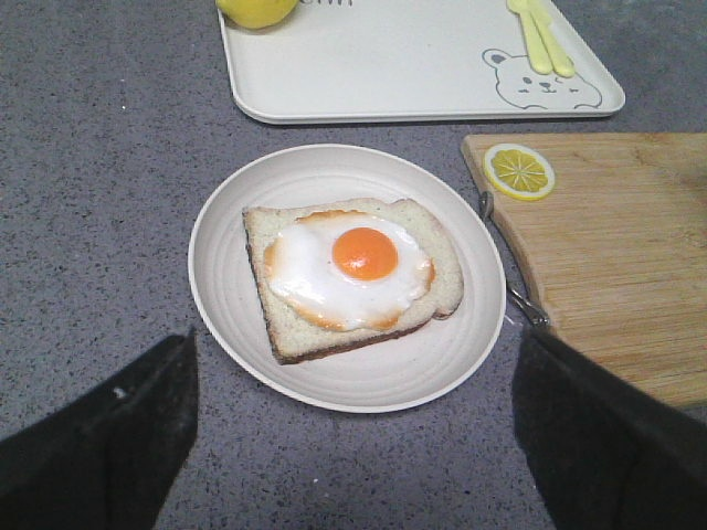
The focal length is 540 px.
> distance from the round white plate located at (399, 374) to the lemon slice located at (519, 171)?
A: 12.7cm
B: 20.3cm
B
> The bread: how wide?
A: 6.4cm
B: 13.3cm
B
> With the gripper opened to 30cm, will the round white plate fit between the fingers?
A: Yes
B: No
A
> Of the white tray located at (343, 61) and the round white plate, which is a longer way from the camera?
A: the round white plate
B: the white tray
B
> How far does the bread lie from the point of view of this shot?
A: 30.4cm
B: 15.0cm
A
